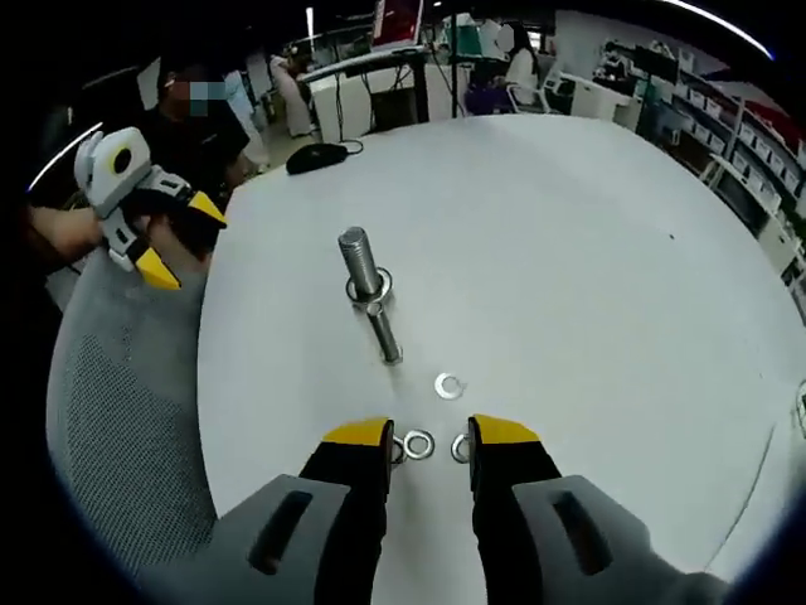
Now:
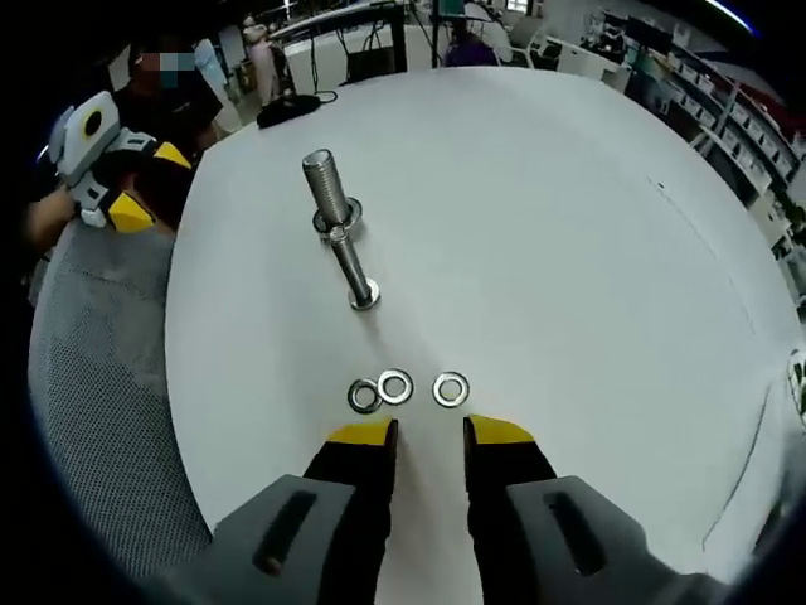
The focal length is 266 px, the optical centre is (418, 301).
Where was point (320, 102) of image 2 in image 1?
[347, 153]
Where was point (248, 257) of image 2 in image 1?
[282, 313]
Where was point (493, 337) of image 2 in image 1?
[504, 402]
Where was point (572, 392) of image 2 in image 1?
[572, 448]
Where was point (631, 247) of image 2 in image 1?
[638, 308]
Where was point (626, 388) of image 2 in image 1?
[623, 443]
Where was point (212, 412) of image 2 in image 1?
[245, 451]
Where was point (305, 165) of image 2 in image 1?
[341, 243]
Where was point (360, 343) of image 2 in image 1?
[388, 404]
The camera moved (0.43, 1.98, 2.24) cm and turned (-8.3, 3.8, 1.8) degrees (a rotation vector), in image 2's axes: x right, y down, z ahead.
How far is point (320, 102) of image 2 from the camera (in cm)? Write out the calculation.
In image 1: (347, 153)
Lens distortion: too large to triangulate
Depth by eye ≈ 32.6 cm
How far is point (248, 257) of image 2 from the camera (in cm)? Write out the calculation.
In image 1: (282, 313)
Lens distortion: too large to triangulate
Depth by eye ≈ 18.4 cm
